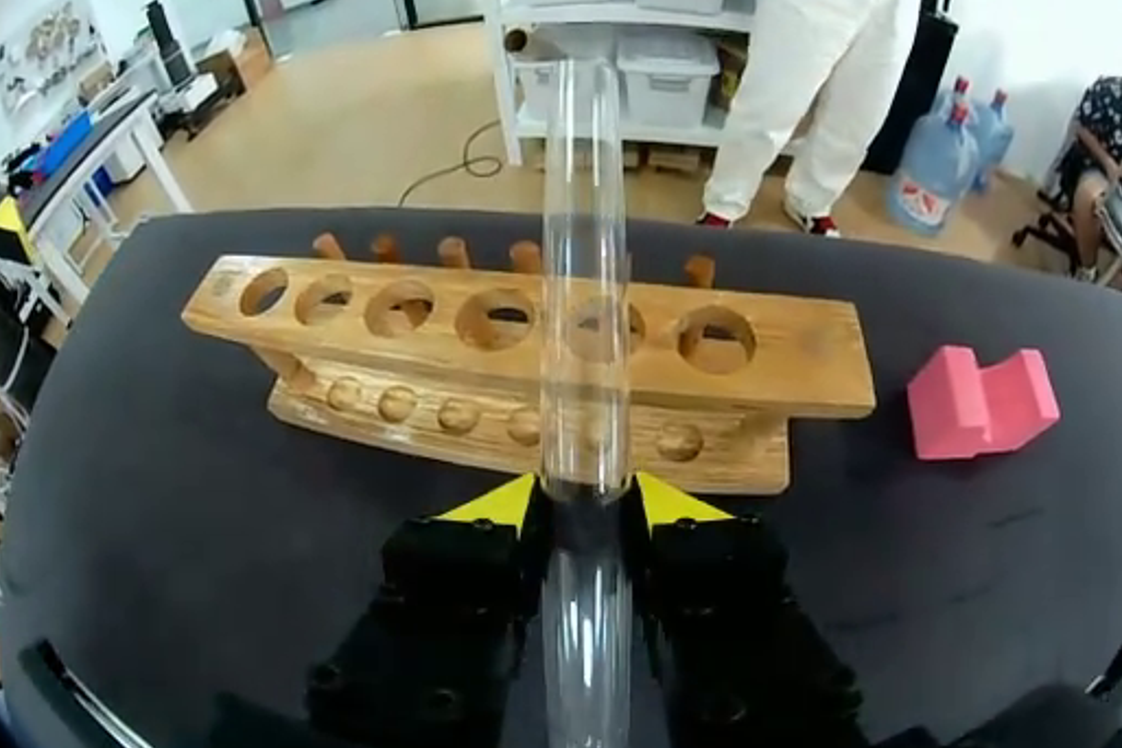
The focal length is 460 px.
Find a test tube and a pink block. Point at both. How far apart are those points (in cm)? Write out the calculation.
Test tube: pixel (587, 445), depth ≈ 9.4 cm
Pink block: pixel (969, 412), depth ≈ 14.9 cm
Offset across the image ≈ 16.2 cm
Depth offset = 14.9 - 9.4 = 5.5 cm
Total distance = sqrt(offset across the image^2 + depth offset^2) = sqrt(16.2^2 + 5.5^2) = 17.1 cm
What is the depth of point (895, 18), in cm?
66.7
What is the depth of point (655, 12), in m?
1.058
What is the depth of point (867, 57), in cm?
77.5
